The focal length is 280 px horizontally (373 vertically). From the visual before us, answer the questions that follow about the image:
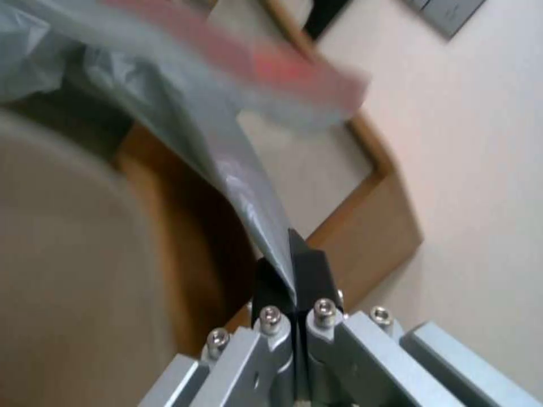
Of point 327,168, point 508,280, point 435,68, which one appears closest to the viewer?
point 327,168

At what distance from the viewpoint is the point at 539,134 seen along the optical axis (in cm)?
46.4

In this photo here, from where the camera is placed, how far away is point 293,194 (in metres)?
0.316

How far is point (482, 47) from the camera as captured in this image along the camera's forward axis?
536 mm

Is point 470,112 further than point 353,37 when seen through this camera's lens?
No

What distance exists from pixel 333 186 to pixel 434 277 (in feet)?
1.132

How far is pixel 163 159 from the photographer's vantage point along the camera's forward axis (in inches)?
24.33

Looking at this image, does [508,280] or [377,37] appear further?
[377,37]

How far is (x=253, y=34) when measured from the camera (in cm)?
39.1

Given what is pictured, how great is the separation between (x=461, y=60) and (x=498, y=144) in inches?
6.08

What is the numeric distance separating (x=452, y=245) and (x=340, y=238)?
325 mm

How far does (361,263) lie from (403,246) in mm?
115

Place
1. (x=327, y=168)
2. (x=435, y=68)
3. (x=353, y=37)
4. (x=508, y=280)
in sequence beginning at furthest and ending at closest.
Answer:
(x=353, y=37)
(x=435, y=68)
(x=508, y=280)
(x=327, y=168)

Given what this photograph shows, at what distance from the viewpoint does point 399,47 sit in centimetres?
62.7

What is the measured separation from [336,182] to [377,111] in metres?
0.407

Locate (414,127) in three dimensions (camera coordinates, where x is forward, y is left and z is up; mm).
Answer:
(576, -303, 125)

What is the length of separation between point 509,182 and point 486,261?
0.111 m

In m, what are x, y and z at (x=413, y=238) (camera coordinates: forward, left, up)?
(0.478, -0.249, -0.044)

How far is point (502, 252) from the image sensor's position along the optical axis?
461mm

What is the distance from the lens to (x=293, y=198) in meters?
0.316

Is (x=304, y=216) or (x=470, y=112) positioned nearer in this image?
(x=304, y=216)

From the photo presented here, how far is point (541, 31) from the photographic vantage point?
490mm

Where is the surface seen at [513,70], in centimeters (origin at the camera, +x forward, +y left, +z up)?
(50.1, -44.9, 18.9)
